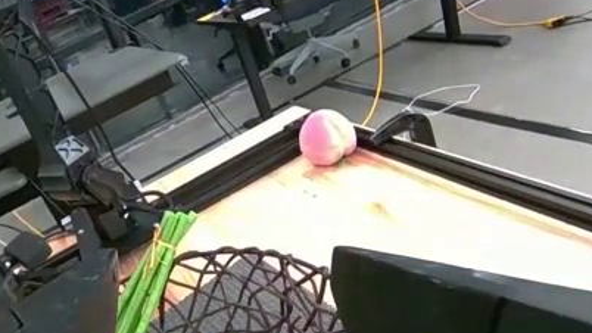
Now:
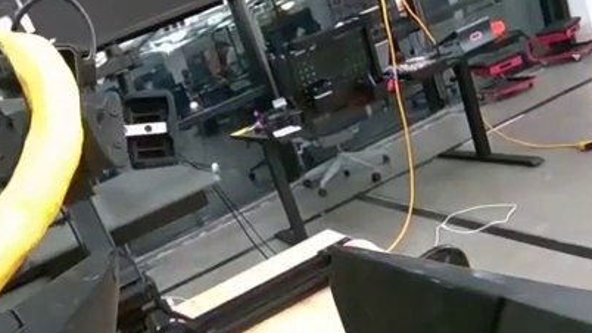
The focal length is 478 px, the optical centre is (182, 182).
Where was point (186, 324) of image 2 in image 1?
[153, 204]
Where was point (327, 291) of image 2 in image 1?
[295, 164]
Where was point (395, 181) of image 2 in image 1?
[364, 66]
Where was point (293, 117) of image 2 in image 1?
out of view
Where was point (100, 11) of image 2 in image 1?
out of view
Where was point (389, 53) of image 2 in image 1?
out of view
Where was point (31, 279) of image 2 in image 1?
out of view
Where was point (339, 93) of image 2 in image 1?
out of view
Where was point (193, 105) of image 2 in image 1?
out of view
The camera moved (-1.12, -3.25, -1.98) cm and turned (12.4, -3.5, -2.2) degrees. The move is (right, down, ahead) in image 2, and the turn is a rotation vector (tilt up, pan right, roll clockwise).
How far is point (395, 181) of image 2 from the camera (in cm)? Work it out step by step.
Match in image 1: (364, 66)
Lens distortion: small
Corrected for the turn = (364, 66) rotated by (-12.4, 3.5, 2.2) degrees = (395, 178)
Shift in y = 178 - 181 = -3 px, too small to triangulate
Depth by eye ≈ 339.9 cm
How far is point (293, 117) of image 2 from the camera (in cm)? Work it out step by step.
Match in image 1: out of view, so can't triangulate
Depth by eye ≈ 261.1 cm
